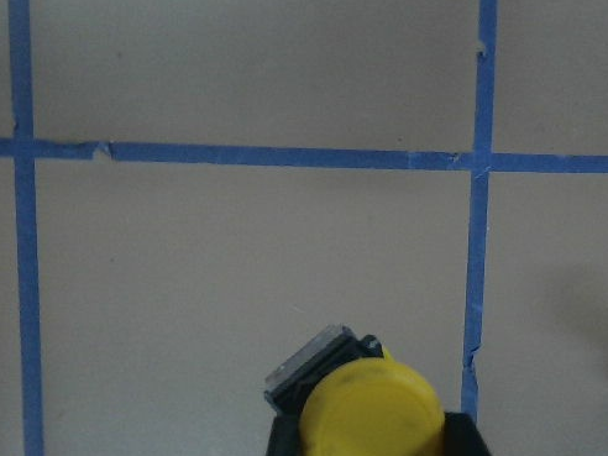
estimated depth of pixel (527,274): 0.316 m
depth reading for pixel (362,302): 0.313 m
measured distance pixel (135,455) to pixel (337,294): 0.141 m
pixel (337,294) camera distance: 0.312 m
real distance pixel (108,47) to pixel (344,319): 0.186 m
camera range to pixel (135,455): 0.313 m
pixel (108,47) distance from lens: 0.297 m
measured depth of pixel (344,319): 0.313 m
